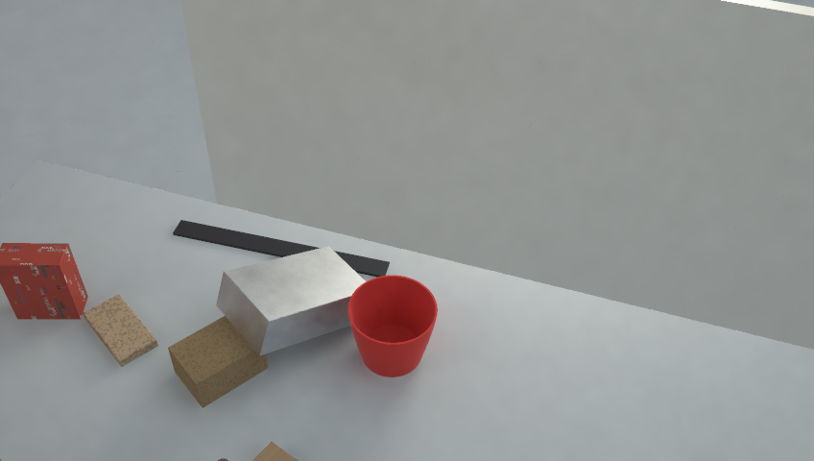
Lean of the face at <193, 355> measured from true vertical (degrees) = 90 degrees
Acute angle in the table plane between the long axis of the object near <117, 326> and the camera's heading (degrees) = 43 degrees
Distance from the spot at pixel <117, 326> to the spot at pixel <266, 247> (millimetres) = 166 millimetres
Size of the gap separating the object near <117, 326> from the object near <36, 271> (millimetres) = 4 millimetres
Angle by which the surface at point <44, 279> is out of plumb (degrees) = 0 degrees
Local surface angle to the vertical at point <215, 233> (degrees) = 90 degrees
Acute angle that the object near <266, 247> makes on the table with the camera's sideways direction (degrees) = 14 degrees
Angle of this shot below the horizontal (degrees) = 45 degrees
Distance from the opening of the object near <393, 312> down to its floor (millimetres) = 58 millimetres
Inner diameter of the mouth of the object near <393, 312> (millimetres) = 75 millimetres
